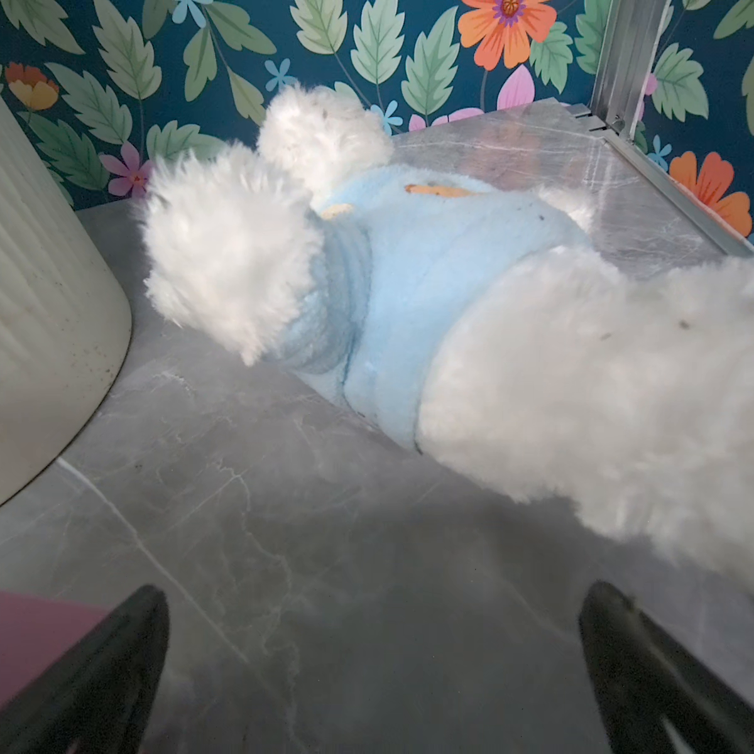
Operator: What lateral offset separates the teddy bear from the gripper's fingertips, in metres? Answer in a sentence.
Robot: Seen from the wrist camera, the teddy bear is offset from the fingertips by 0.064 metres to the right.
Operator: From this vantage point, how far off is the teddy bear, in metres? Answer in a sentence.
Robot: The camera's distance to the teddy bear comes out to 0.076 metres.
